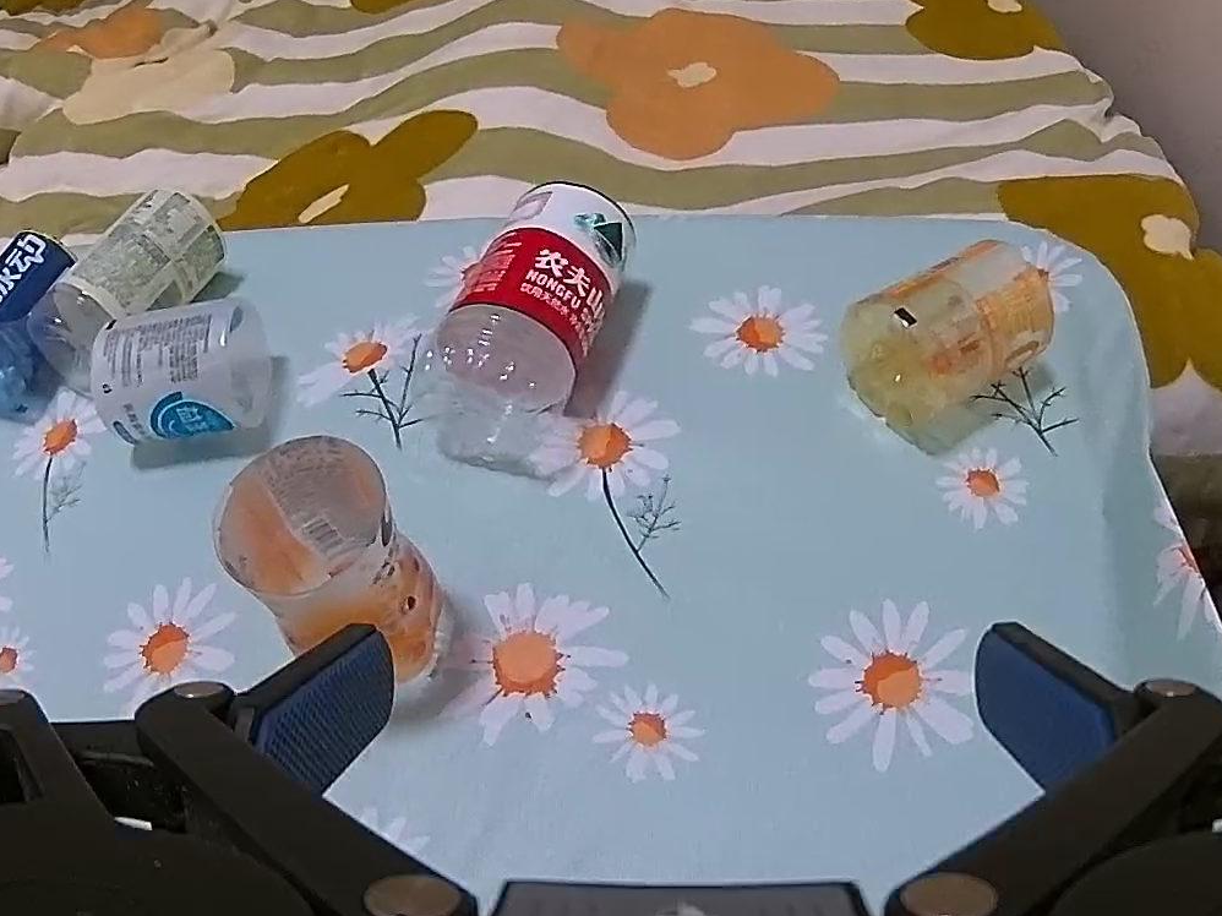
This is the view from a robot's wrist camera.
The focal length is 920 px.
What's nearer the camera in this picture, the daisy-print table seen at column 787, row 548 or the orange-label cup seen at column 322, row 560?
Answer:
The orange-label cup.
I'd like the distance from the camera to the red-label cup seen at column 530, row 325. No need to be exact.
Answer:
About 35 cm.
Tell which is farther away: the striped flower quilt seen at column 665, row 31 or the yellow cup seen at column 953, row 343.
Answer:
The striped flower quilt.
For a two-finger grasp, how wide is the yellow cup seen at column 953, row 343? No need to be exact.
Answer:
About 6 cm.
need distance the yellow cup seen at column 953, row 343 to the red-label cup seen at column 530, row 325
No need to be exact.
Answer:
About 17 cm.
